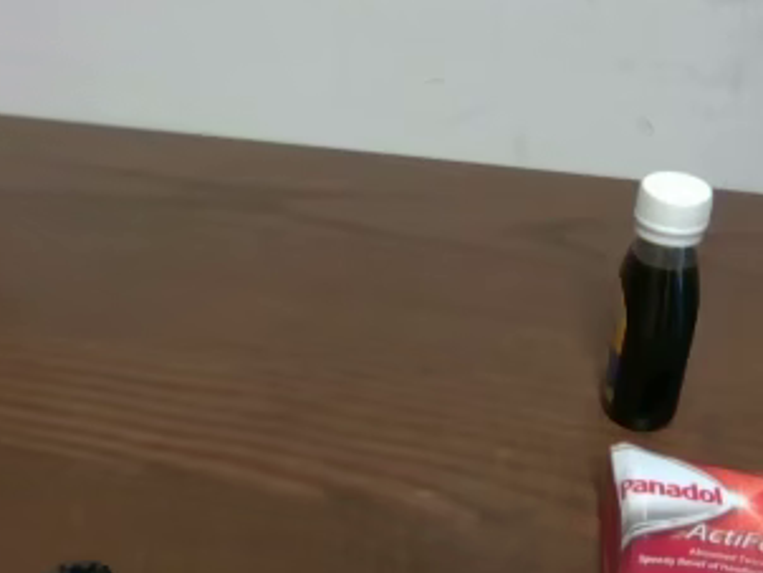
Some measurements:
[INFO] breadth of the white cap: 2.9 centimeters
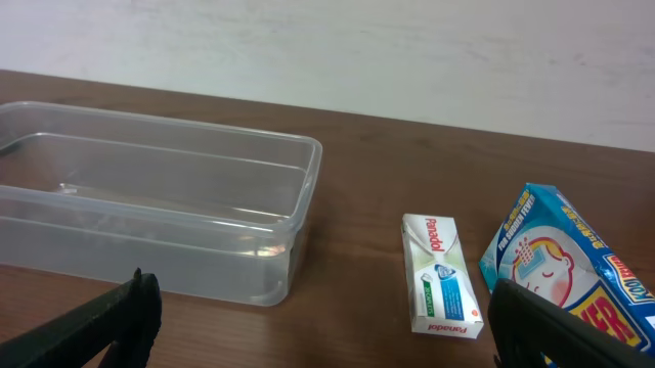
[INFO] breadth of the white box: 5.0 centimeters
